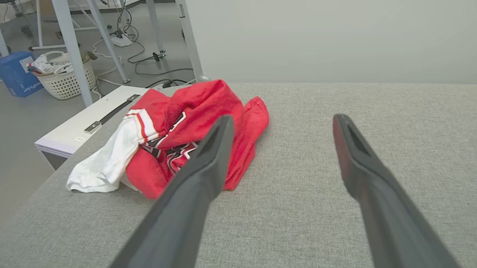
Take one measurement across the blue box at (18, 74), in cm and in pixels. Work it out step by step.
Real span ≈ 21.3 cm
Opposite edges: (10, 54), (26, 95)
Span in pixels = √((26 − 10)² + (95 − 54)²) = 44 px
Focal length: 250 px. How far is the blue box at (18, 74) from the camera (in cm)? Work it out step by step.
Depth = focal length × real span / span in pixels = 250 × 21.3 / 44 = 121.0 cm
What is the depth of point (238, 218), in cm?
24.2
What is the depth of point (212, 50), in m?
0.715
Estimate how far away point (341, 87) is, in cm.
44.5
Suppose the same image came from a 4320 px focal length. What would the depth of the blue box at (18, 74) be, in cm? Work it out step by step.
Depth = focal length × real span / span in pixels = 4320 × 21.3 / 44 = 2091.3 cm
